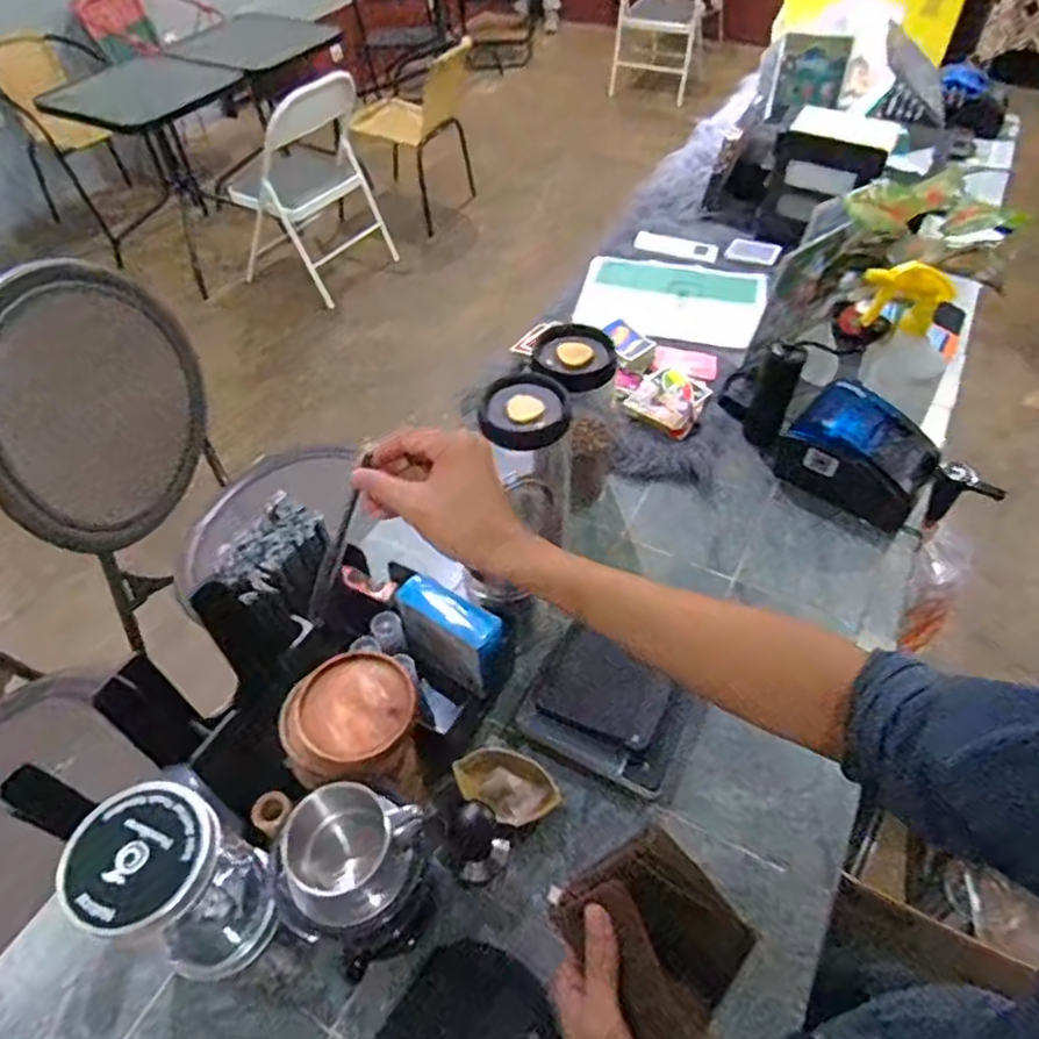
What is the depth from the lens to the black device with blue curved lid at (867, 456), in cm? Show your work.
Opposite edges: (791, 422), (916, 503)
Real span across the line of sight ≈ 19.5 cm
Span in pixels = √((916 - 791)² + (503 - 422)²) = 149 px
Focal length ≈ 700 px
Distance from the camera = focal length × real span / span in pixels = 700 × 19.5 / 149 = 91.6 cm
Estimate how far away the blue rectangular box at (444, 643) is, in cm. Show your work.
Opposite edges: (394, 604), (502, 666)
Real span across the line of sight ≈ 13.2 cm
Span in pixels = √((502 - 394)² + (666 - 604)²) = 125 px
Distance from the camera = focal length × real span / span in pixels = 700 × 13.2 / 125 = 73.9 cm
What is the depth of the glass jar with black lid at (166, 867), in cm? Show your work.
Opposite edges: (71, 836), (277, 930)
Real span across the line of sight ≈ 15.8 cm
Span in pixels = √((277 - 71)² + (930 - 836)²) = 226 px
Distance from the camera = focal length × real span / span in pixels = 700 × 15.8 / 226 = 48.9 cm
